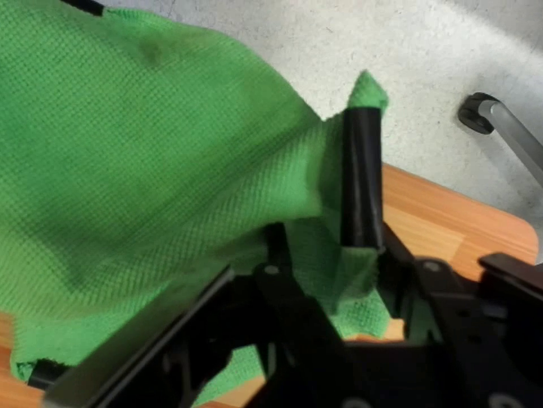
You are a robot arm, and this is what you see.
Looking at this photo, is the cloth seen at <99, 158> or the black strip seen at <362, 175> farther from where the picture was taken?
the cloth
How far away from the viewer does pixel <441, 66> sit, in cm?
approximately 77.2 centimetres
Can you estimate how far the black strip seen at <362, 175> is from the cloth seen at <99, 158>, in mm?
approximately 97 millimetres
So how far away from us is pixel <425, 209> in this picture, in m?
approximately 0.190 metres
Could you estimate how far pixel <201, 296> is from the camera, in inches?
approximately 4.3 inches
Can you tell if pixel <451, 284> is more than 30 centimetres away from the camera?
no
